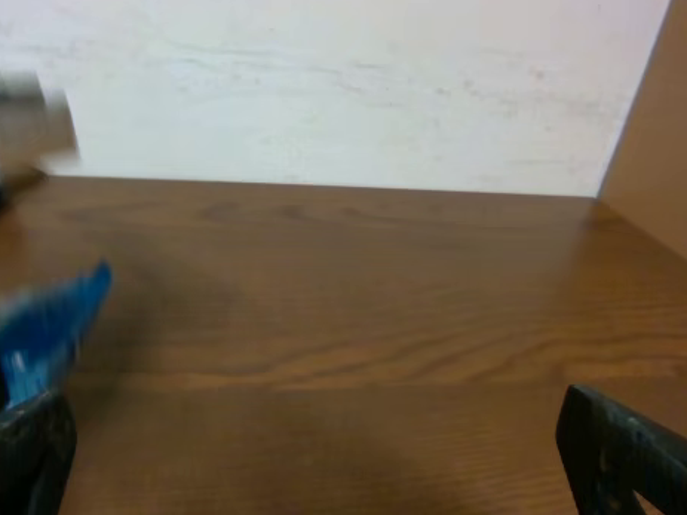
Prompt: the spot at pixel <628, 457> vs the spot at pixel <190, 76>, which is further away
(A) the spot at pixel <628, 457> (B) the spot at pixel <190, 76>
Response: B

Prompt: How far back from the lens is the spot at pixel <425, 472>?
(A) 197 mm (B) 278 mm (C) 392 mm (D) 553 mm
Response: B

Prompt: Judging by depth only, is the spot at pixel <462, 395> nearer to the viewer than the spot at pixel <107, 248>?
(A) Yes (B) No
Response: A

